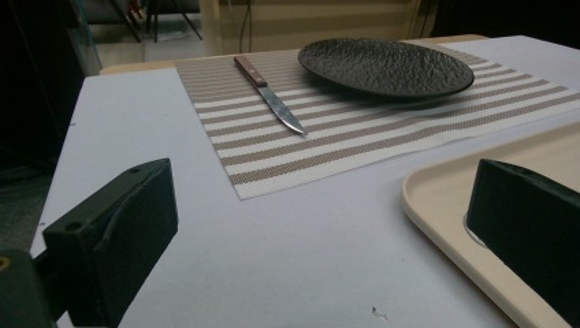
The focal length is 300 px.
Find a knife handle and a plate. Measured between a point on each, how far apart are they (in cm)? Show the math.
Knife handle: at (244, 64), depth: about 37.1 cm
Plate: at (383, 67), depth: about 38.9 cm
Offset across the image: about 18.0 cm
Depth offset = 38.9 - 37.1 = 1.8 cm
Total distance = sqrt(offset across the image^2 + depth offset^2) = sqrt(18.0^2 + 1.8^2) = 18.1 cm
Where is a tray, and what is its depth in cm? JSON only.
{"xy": [438, 186], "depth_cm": 20.8}
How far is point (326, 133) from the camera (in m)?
0.265
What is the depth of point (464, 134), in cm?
27.4
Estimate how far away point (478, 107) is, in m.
0.325
